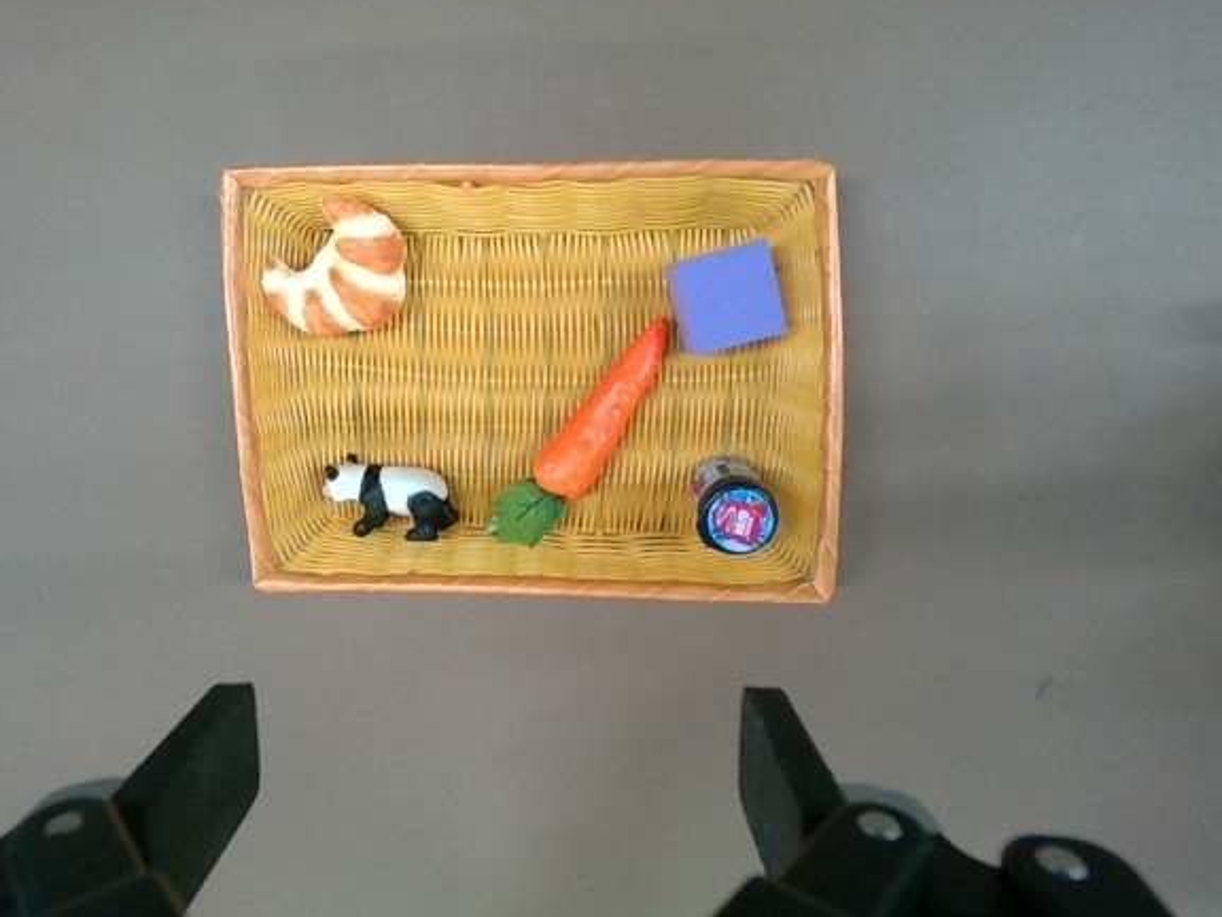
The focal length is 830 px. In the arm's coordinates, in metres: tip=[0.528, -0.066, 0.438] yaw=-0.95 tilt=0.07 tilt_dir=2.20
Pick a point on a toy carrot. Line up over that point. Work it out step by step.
Toy carrot: pixel (569, 463)
Where the gripper would land: (577, 463)
Gap right in the picture: about -0.005 m
Gap up in the picture: about 0.000 m
Picture right, in the arm's axes = (cos(yaw), sin(yaw)) = (cos(-0.95), sin(-0.95)) = (0.582, -0.813)
Picture up, in the arm's axes = (-sin(yaw), cos(yaw)) = (0.813, 0.582)
Move = gap right * picture right + gap up * picture up = -0.005 * (0.582, -0.813) + 0.000 * (0.813, 0.582) = (-0.003, 0.004) m
New position = tip + move = (0.528, -0.066) + (-0.003, 0.004) = (0.525, -0.062) m
Length of the move = sqrt((-0.003)^2 + 0.004^2) = 0.005 m
Already lined up (within 0.02 m)? 0.005 < 0.02, so yes
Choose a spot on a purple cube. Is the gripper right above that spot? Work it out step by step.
Purple cube: pixel (724, 289)
Where the gripper would land: (577, 463)
Gap right in the picture: about 0.096 m
Gap up in the picture: about 0.113 m
Picture right, in the arm's axes = (cos(yaw), sin(yaw)) = (cos(-0.95), sin(-0.95)) = (0.582, -0.813)
Picture up, in the arm's axes = (-sin(yaw), cos(yaw)) = (0.813, 0.582)
Move = gap right * picture right + gap up * picture up = 0.096 * (0.582, -0.813) + 0.113 * (0.813, 0.582) = (0.148, -0.012) m
New position = tip + move = (0.528, -0.066) + (0.148, -0.012) = (0.676, -0.078) m
Length of the move = sqrt(0.148^2 + (-0.012)^2) = 0.148 m
Lined up (within 0.02 m)? 0.148 >= 0.02, so no
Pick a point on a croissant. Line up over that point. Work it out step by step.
Croissant: pixel (353, 287)
Where the gripper would land: (577, 463)
Gap right in the picture: about -0.147 m
Gap up in the picture: about 0.122 m
Picture right, in the arm's axes = (cos(yaw), sin(yaw)) = (cos(-0.95), sin(-0.95)) = (0.582, -0.813)
Picture up, in the arm's axes = (-sin(yaw), cos(yaw)) = (0.813, 0.582)
Move = gap right * picture right + gap up * picture up = -0.147 * (0.582, -0.813) + 0.122 * (0.813, 0.582) = (0.014, 0.191) m
New position = tip + move = (0.528, -0.066) + (0.014, 0.191) = (0.542, 0.125) m
Length of the move = sqrt(0.014^2 + 0.191^2) = 0.192 m
Already lined up (within 0.02 m)? 0.192 >= 0.02, so no
